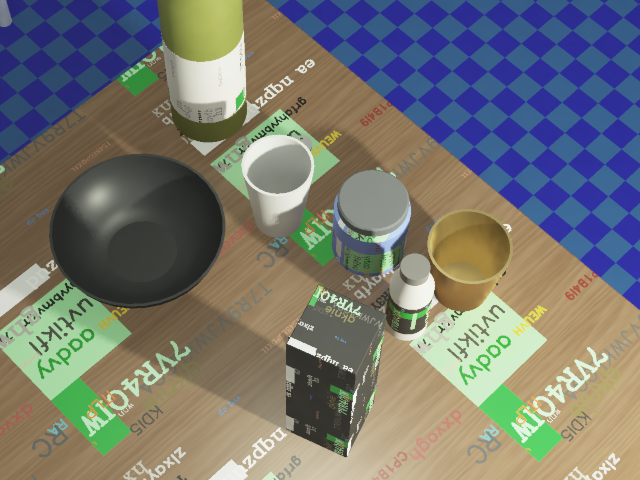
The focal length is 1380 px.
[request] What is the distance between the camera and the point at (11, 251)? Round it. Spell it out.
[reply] Five feet
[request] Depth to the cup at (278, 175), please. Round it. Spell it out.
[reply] Five feet
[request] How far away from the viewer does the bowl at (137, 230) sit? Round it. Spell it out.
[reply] Five feet
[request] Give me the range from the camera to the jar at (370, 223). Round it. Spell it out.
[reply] Five feet
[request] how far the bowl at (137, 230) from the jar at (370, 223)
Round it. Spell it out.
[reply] One foot
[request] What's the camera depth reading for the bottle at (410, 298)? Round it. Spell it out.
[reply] Five feet
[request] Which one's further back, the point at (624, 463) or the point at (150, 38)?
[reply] The point at (150, 38)
